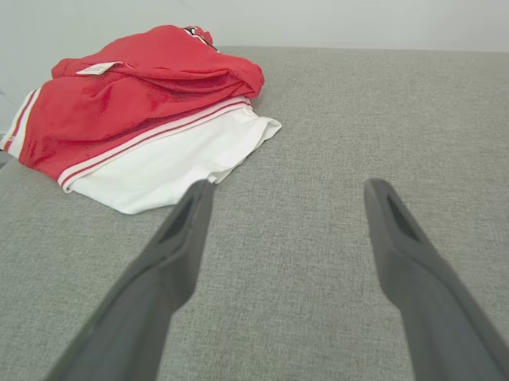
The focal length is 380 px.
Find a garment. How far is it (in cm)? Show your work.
Location: (141, 124)
Edge pixels: (25, 165), (263, 79)
Size in the image = √((263 - 25)² + (165 - 79)²) = 253 px
Physical size ≈ 21.4 cm
Depth = focal length × physical size / size in the image = 380 × 21.4 / 253 = 32.1 cm
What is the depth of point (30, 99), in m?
0.336
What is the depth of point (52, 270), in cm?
24.1
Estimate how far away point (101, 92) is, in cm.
32.5
